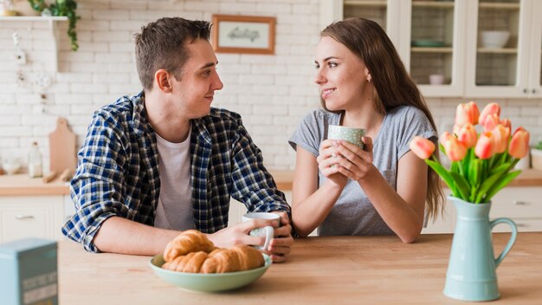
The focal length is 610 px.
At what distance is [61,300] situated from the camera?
1359 millimetres

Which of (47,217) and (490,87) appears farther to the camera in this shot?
(490,87)

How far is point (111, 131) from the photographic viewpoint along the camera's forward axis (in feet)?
6.52

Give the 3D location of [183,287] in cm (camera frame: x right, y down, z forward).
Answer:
(-20, 30, 139)

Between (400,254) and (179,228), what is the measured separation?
0.85m

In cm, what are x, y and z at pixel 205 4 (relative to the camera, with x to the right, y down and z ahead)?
(-42, -95, 394)

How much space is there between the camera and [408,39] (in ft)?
12.7

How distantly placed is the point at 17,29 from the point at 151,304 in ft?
9.82

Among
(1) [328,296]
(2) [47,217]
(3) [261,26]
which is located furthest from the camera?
(3) [261,26]

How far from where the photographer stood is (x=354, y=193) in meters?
2.24

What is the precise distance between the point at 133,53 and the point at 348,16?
4.50ft

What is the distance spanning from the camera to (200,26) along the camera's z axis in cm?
221

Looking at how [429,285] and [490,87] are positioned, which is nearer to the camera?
[429,285]

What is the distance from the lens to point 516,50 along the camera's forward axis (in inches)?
158

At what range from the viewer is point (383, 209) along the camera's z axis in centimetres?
195

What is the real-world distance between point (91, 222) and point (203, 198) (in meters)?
0.51

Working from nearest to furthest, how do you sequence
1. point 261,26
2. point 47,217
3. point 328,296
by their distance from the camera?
point 328,296
point 47,217
point 261,26

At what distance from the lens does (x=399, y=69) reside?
2330mm

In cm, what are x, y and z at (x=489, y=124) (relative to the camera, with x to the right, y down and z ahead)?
(47, -6, 133)

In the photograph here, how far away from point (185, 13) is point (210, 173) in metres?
1.94

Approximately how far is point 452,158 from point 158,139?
118cm

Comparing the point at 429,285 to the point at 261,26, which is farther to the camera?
the point at 261,26

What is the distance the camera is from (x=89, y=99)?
154 inches
